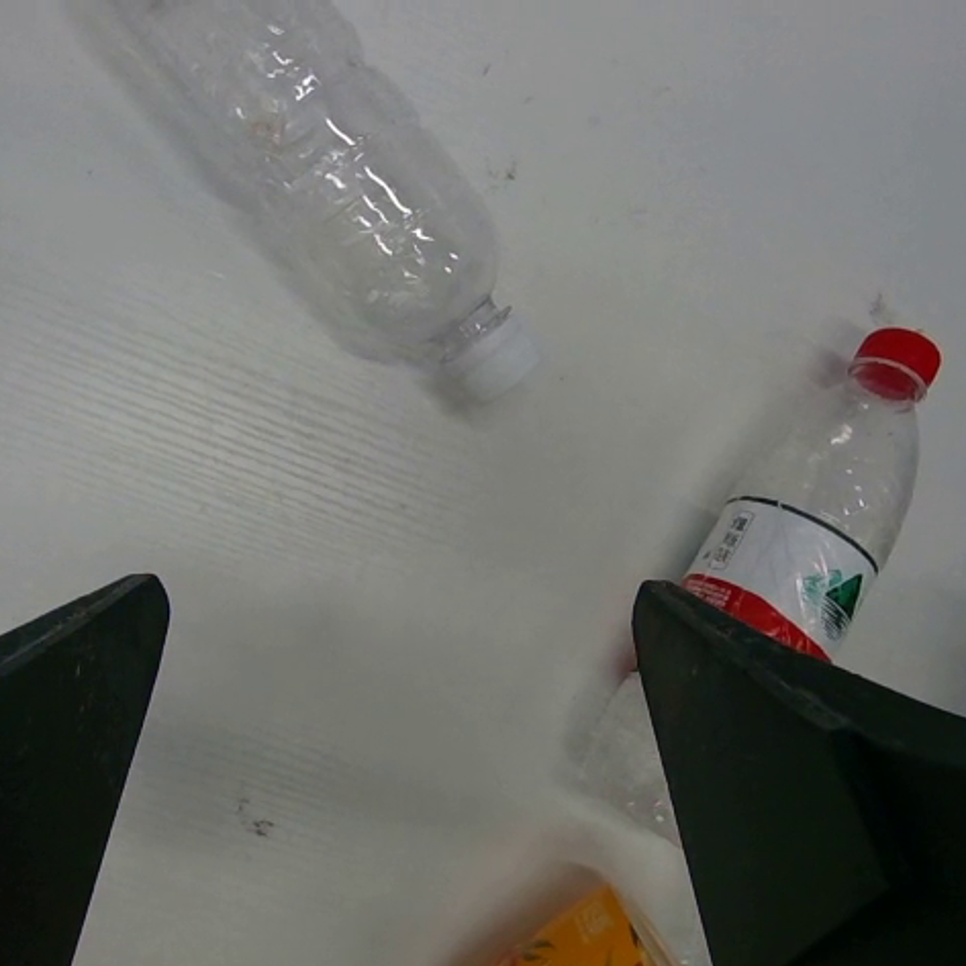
Shifting the gripper to the camera's left: is that moving closer to the red-capped bottle @ (797, 546)?
(A) no (B) yes

(A) no

To extend this photo's scene beyond the red cap @ (907, 348), continuing away from the gripper, should I add canvas on the right or left edge?
(A) left (B) right

(B) right

If this image were split down the middle into two tiles, which tile would hold the red-capped bottle @ (797, 546), right or left?
(A) left (B) right

(B) right

If you cut the picture in two and binned the half without the red cap @ (907, 348), which half, right or left, did you bin?
(A) right (B) left

(B) left

